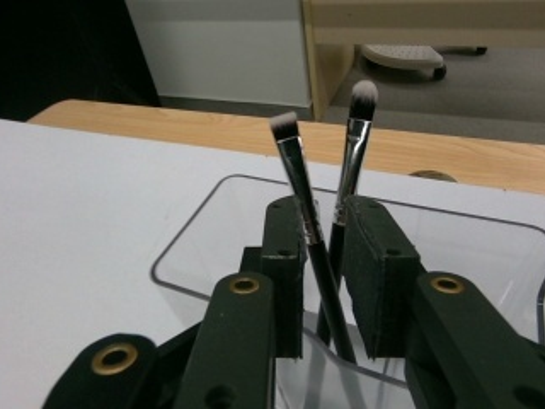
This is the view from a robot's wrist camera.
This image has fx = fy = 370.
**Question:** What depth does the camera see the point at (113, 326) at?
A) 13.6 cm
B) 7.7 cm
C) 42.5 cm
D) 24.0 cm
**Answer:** D

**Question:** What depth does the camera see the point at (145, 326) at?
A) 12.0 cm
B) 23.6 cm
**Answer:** B

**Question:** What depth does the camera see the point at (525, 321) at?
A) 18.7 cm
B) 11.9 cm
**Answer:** B

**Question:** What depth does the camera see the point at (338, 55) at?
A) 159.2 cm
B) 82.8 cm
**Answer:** A

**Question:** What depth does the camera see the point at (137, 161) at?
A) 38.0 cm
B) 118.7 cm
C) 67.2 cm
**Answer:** A

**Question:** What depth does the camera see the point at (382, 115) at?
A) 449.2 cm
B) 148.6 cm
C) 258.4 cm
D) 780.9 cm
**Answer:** B

